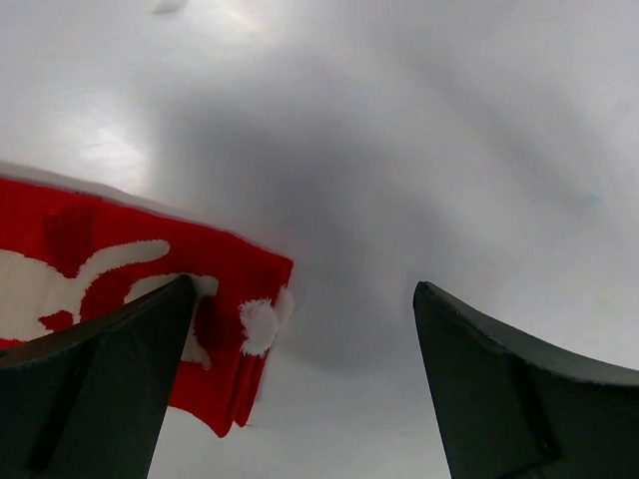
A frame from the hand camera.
> Is the separation between the red fabric sock @ (x=92, y=251) and the tool tip below 20cm?
A: Yes B: No
A
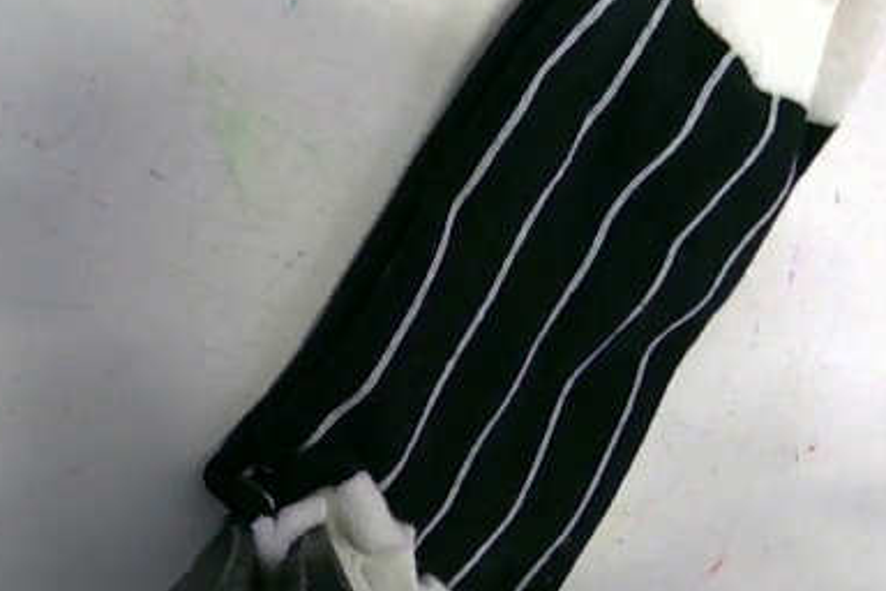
> Is the separation between the sock @ (x=457, y=419) and the tool tip below 6cm?
A: No B: Yes
B
